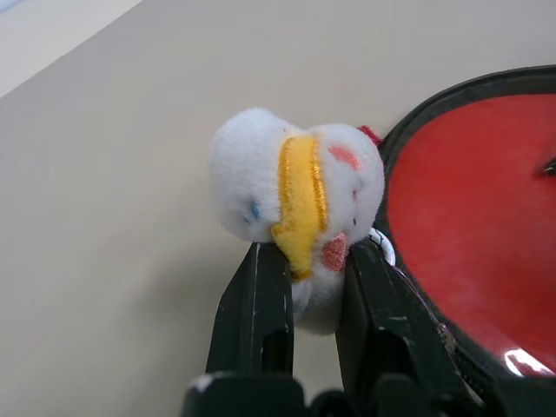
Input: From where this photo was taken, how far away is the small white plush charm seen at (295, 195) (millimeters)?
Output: 73 millimeters.
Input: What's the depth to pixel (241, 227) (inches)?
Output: 3.2 inches.
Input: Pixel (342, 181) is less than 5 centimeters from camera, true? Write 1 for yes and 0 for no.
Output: 0
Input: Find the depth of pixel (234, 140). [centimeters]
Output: 8.0 centimeters.
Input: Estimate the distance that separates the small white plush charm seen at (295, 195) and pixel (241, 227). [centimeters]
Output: 1.6 centimeters.
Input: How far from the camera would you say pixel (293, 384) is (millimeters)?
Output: 54 millimeters.
